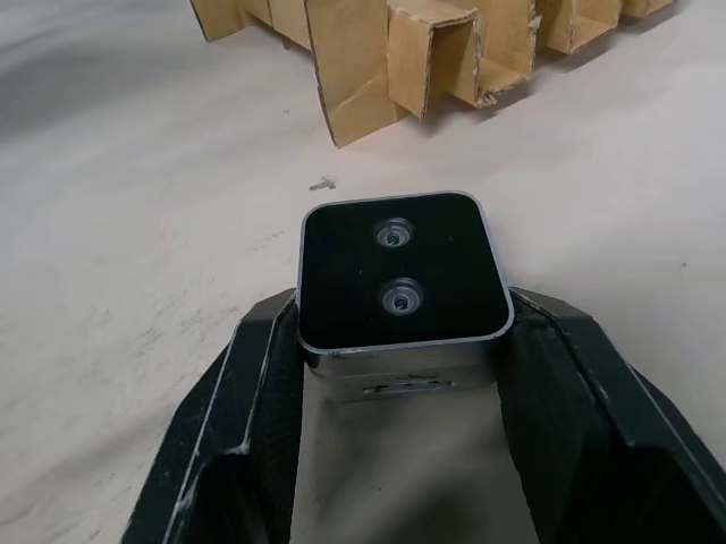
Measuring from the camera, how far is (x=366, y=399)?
9.7 cm

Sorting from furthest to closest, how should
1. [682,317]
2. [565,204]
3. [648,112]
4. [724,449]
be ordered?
[648,112] → [565,204] → [682,317] → [724,449]

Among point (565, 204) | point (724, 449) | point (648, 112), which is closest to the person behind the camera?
point (724, 449)

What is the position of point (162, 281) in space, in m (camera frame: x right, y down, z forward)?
(-0.056, 0.003, 0.129)

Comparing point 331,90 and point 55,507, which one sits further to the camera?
point 331,90

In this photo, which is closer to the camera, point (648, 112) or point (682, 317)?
point (682, 317)

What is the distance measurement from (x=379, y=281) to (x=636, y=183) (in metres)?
0.09

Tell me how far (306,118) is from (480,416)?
0.13 meters

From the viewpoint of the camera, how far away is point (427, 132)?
0.531 ft

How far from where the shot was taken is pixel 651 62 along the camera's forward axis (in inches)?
6.89

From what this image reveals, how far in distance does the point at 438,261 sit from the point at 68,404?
0.09 metres

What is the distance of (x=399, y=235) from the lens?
100mm

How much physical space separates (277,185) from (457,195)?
2.76 inches

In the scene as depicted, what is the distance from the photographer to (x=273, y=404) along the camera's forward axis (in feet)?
0.23

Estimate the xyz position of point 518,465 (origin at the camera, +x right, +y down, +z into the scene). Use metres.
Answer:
(0.029, 0.035, 0.081)

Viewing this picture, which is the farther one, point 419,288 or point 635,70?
point 635,70

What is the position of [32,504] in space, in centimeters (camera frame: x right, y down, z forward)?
(-6.7, 4.9, 9.2)

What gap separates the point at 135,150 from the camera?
17.8 cm

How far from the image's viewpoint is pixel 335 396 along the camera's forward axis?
0.10m

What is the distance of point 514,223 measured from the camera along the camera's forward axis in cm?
12.7

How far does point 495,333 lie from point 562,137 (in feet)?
0.33

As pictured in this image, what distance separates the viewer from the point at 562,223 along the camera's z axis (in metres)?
0.12

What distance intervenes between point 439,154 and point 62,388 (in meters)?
0.13
